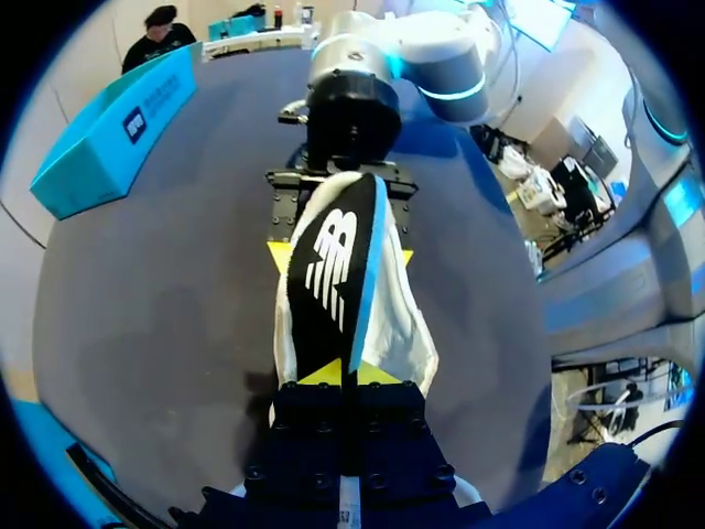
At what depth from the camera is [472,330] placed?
0.770 ft

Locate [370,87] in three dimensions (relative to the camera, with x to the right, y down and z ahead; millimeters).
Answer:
(13, -120, 119)

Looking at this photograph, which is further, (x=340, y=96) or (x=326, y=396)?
(x=340, y=96)

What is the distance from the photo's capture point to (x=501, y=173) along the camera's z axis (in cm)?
166.9

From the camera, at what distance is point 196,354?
0.180 metres

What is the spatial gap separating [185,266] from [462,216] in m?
0.355

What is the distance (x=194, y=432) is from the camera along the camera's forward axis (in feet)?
0.486

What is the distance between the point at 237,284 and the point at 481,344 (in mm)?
275

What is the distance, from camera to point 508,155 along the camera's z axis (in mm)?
1573

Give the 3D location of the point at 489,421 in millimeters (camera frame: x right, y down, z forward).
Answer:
(163, 178, 194)

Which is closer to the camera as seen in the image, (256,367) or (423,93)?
(256,367)

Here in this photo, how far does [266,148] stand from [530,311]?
0.448 m

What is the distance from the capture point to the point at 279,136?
30.1 centimetres

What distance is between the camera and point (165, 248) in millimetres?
212

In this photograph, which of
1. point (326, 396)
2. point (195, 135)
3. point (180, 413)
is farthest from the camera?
point (195, 135)

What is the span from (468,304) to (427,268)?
2.62 inches

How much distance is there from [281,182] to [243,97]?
0.357m

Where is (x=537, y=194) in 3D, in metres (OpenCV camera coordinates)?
(1.554, -0.629, 1.407)

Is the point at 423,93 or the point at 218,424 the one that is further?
the point at 423,93

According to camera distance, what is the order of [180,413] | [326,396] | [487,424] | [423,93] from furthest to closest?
[423,93] → [487,424] → [180,413] → [326,396]

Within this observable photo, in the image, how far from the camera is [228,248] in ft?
0.739

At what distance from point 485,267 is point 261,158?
0.336 meters

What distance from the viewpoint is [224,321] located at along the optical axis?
19.8cm
